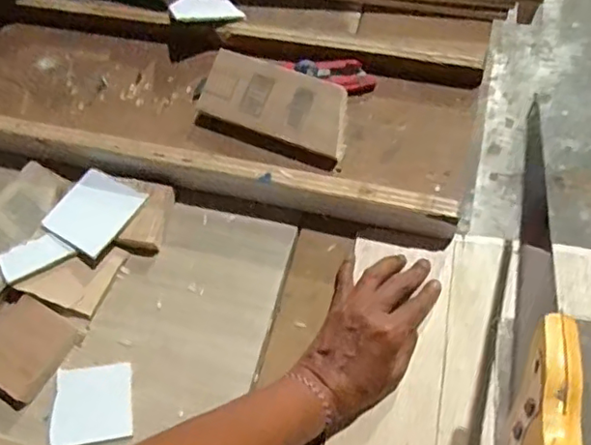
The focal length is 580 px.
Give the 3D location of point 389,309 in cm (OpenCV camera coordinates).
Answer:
(7.1, 6.5, 43.9)

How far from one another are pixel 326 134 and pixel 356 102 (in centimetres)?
5.8

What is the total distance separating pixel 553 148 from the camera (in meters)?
1.354

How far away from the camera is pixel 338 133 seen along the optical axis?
19.63 inches

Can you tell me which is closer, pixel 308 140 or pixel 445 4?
pixel 308 140

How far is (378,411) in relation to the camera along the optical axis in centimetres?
44.1

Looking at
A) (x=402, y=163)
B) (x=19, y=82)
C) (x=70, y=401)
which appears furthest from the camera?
(x=19, y=82)

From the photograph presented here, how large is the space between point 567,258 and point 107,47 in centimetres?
47.1

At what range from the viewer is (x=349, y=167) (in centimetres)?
51.0

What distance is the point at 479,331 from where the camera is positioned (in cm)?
45.6

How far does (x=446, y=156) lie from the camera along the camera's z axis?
1.653 feet

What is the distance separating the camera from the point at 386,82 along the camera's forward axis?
1.753 ft

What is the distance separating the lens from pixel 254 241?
19.96 inches

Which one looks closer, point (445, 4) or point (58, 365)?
point (58, 365)

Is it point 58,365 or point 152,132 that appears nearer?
point 58,365

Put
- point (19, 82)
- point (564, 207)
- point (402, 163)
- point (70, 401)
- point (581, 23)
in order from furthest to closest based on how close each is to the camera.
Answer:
point (581, 23), point (564, 207), point (19, 82), point (402, 163), point (70, 401)

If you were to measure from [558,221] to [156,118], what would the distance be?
1072mm

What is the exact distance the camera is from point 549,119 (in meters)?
1.399

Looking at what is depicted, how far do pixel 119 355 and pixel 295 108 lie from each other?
25.4 centimetres

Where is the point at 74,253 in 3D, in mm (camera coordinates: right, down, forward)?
(-190, 27, 502)

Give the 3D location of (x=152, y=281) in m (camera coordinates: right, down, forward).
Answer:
(-0.123, 0.051, 0.500)

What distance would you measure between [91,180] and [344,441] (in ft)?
1.021

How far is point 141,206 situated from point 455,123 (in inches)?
11.25
